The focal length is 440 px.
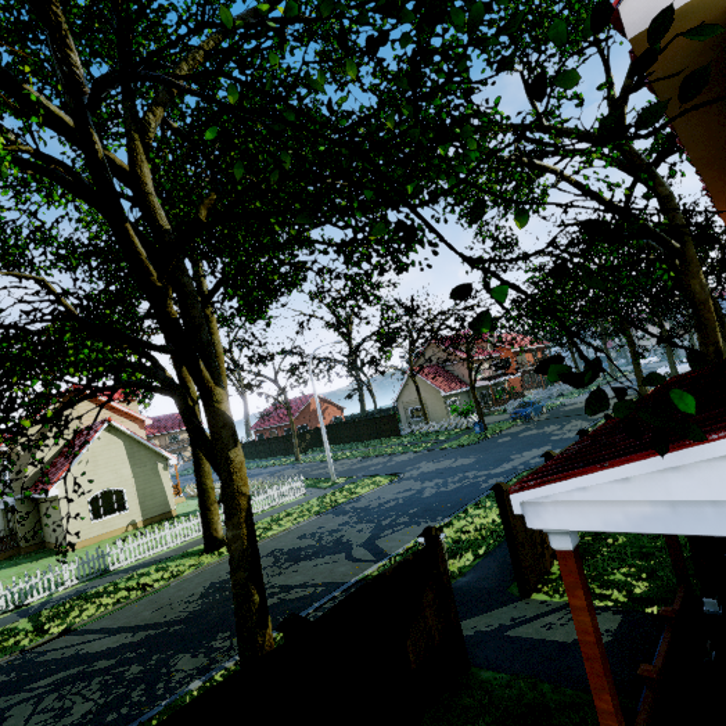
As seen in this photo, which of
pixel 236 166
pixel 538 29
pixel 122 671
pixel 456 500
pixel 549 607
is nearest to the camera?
pixel 236 166

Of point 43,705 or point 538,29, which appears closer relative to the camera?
point 43,705

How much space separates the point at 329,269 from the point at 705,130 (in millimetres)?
15218

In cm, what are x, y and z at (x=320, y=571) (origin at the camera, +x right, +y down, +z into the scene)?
(-128, 617, 1307)

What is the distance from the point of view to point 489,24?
541 inches

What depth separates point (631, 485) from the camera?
3.03 metres

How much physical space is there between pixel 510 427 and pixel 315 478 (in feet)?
52.5

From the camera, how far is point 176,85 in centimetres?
319

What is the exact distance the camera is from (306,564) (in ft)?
45.6

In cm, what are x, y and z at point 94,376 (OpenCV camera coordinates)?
(-754, 37, 1212)

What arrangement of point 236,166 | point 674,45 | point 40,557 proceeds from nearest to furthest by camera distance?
point 674,45, point 236,166, point 40,557

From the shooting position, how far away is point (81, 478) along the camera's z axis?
23772 mm

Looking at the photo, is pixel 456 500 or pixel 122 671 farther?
pixel 456 500

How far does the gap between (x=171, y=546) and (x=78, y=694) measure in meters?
10.9

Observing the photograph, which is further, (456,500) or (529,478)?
(456,500)

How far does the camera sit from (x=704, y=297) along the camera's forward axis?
1427 cm

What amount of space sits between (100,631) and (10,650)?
2.53 meters

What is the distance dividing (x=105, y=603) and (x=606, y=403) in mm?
16860

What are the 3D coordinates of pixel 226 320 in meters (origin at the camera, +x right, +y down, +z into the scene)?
(-23.45, -7.18, 74.75)

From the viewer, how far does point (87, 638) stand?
11733 mm

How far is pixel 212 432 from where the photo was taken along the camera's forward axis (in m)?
8.58

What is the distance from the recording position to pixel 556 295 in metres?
18.4

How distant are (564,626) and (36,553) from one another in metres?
28.2
